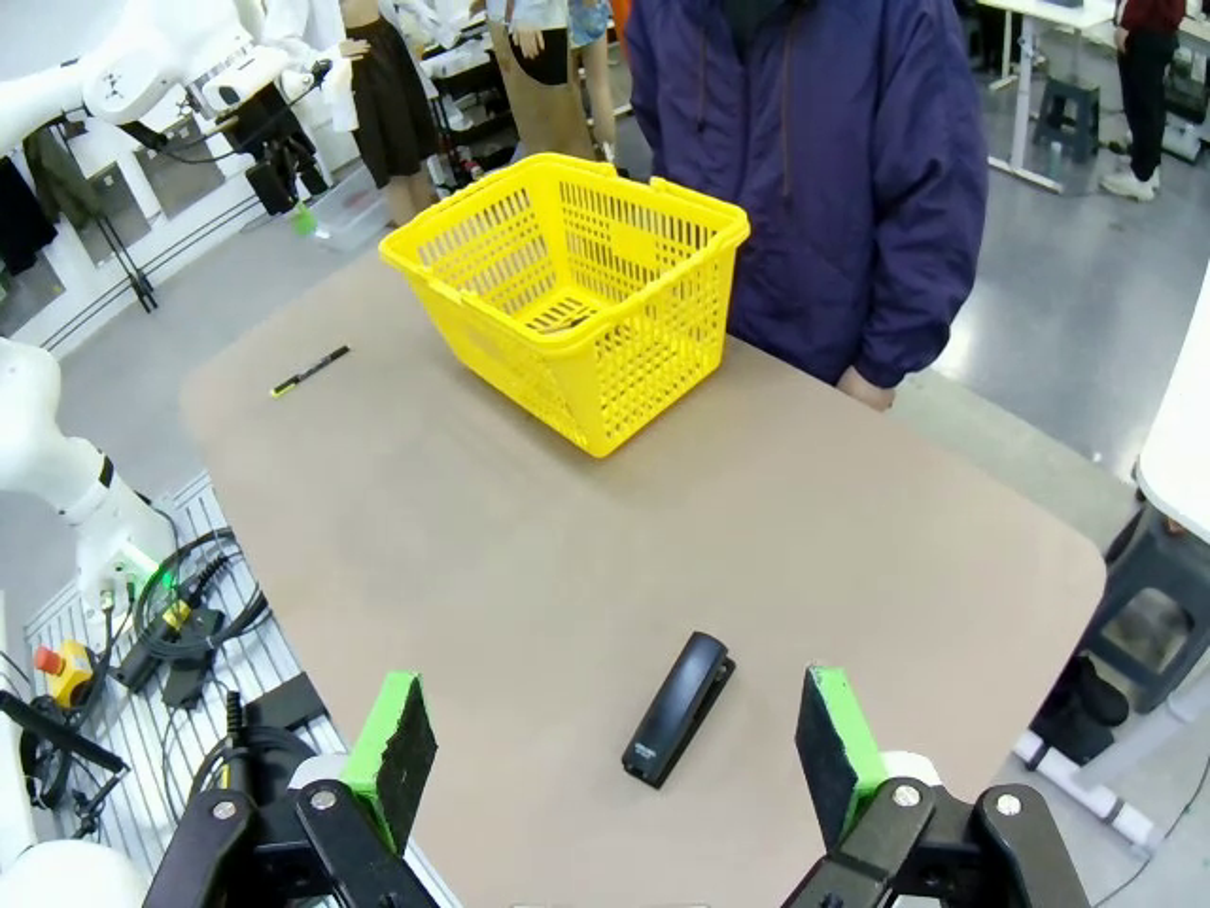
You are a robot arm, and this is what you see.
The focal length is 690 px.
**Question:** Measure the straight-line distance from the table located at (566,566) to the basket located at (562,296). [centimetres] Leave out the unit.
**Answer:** 42.4

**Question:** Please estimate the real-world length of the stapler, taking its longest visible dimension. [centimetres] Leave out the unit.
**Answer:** 11.5

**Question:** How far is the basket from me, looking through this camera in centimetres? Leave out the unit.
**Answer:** 90.1

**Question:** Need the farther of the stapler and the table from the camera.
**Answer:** table

